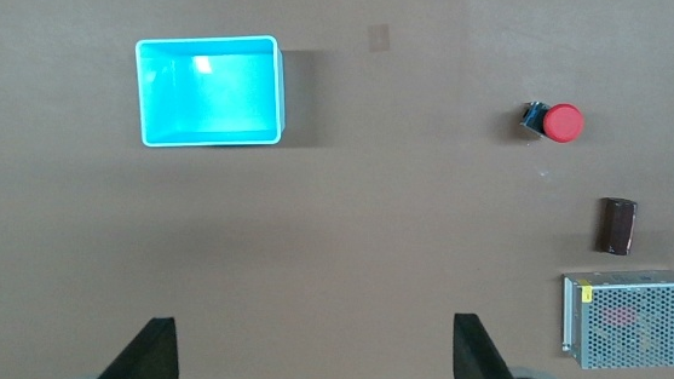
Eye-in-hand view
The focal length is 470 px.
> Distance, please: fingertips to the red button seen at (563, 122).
It's 0.380 m.
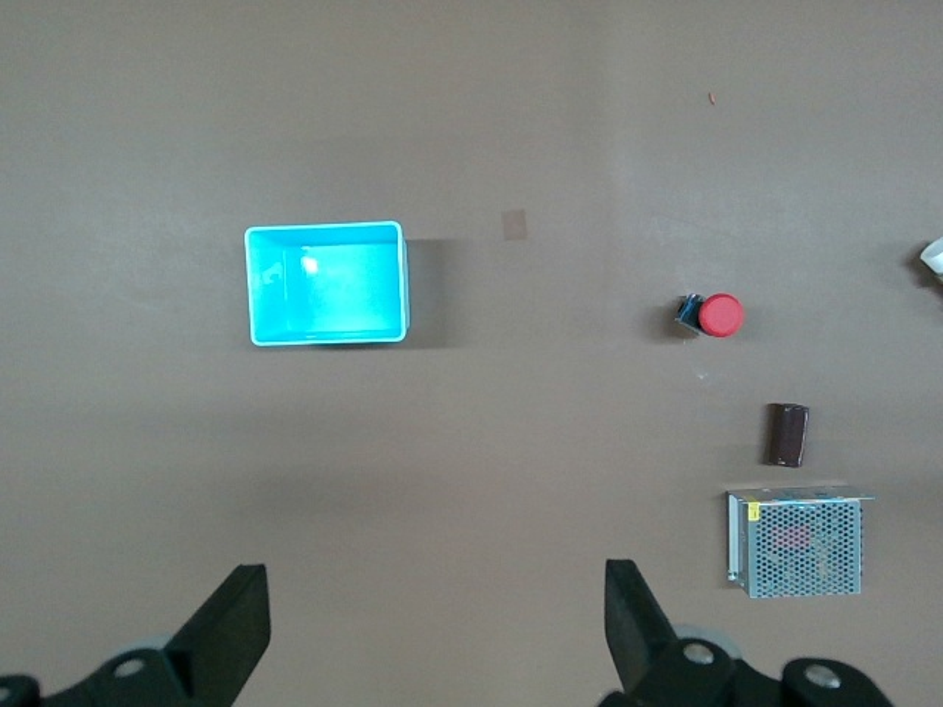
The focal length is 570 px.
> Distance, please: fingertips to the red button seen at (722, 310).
It's 0.420 m.
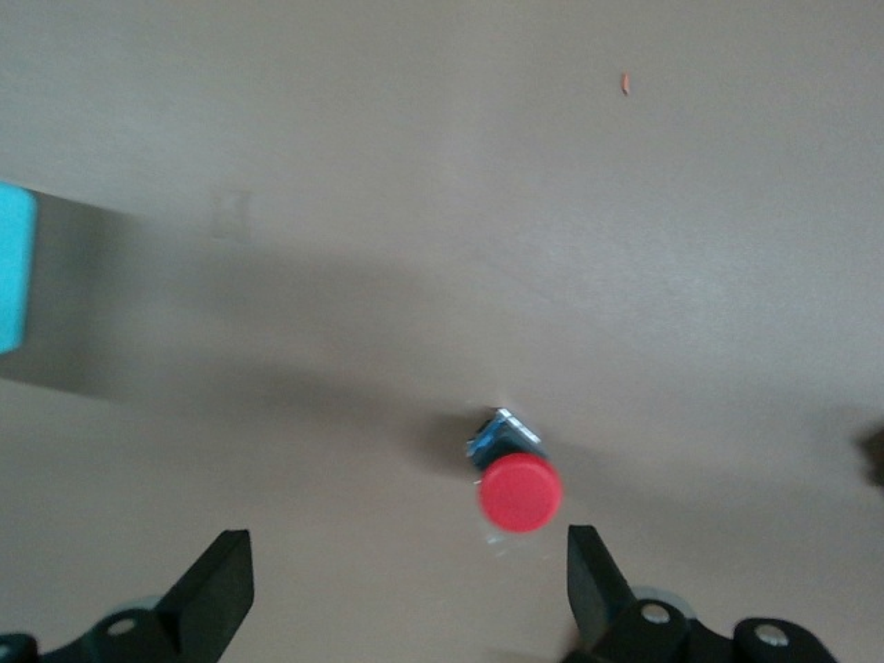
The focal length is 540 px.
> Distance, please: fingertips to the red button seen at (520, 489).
It's 0.096 m.
